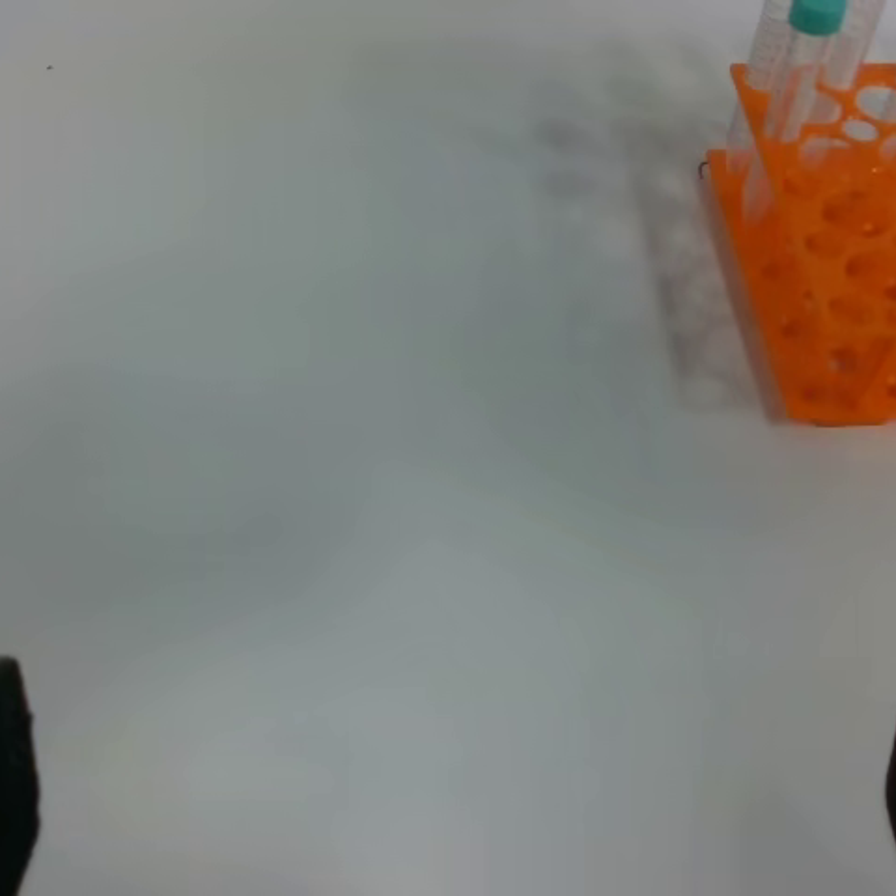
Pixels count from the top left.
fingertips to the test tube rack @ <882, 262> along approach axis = 311 mm
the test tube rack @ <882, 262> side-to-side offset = Right: 162 mm
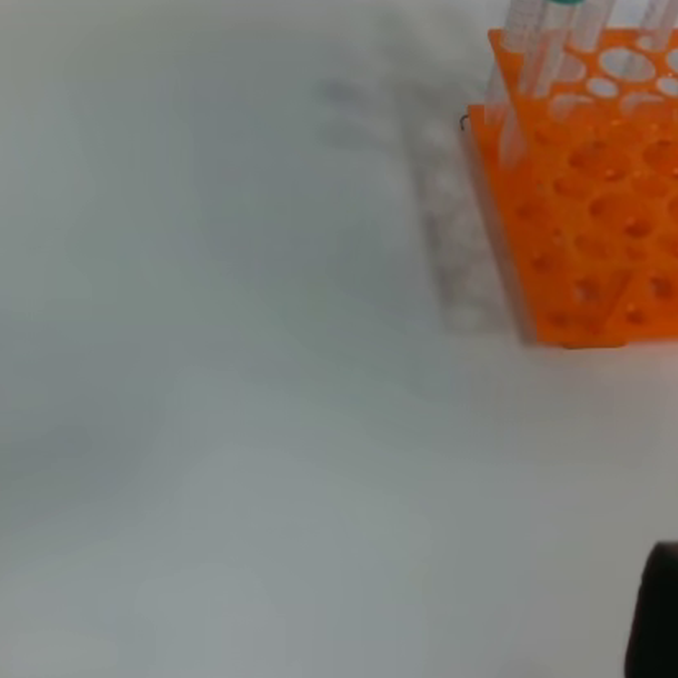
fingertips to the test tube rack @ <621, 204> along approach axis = 311 mm
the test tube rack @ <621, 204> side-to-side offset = Right: 162 mm
